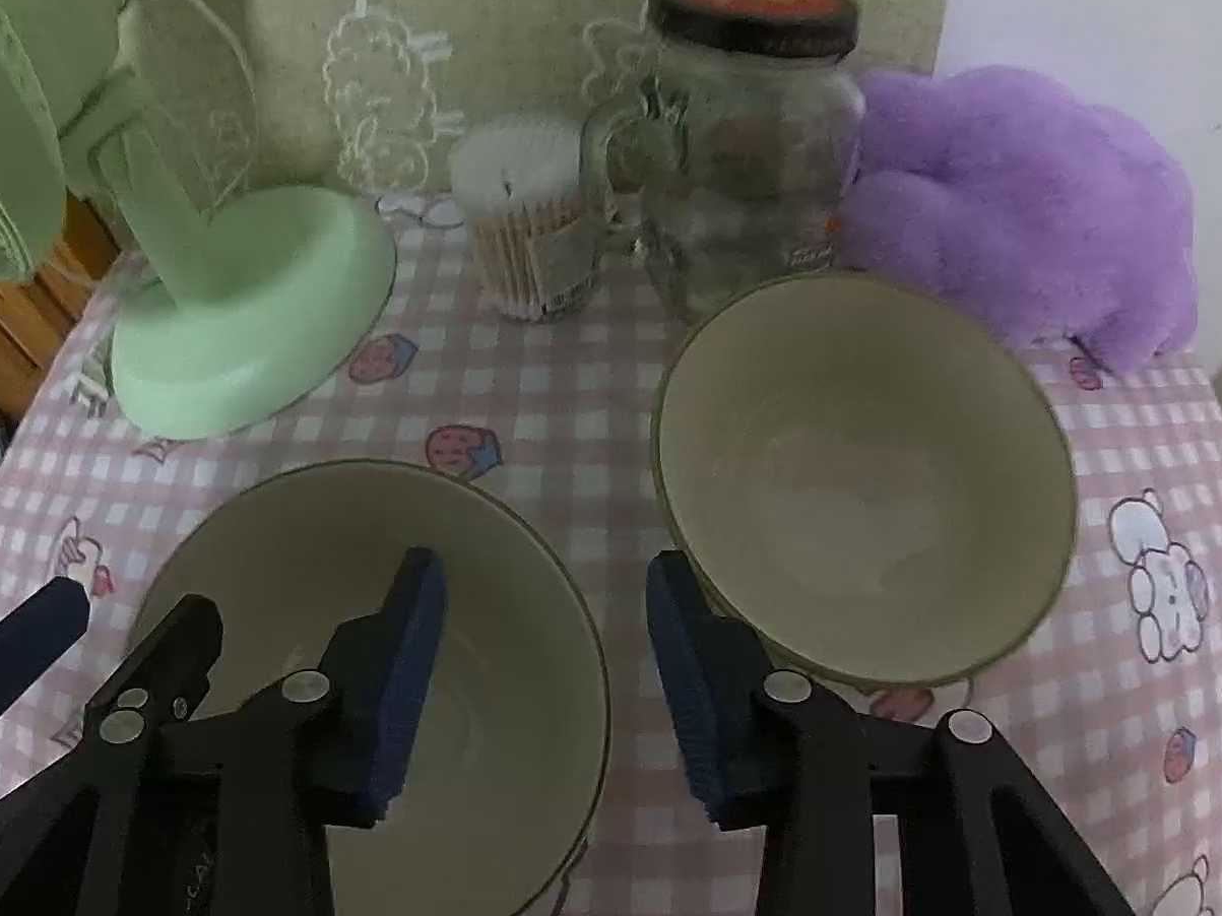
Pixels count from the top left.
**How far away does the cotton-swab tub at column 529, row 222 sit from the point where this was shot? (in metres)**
I'd say 0.232 m.

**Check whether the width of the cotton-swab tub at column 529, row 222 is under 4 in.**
yes

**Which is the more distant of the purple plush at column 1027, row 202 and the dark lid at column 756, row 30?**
The purple plush is further.

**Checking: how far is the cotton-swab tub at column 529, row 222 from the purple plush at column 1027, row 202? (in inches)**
I'd say 8.4 in.

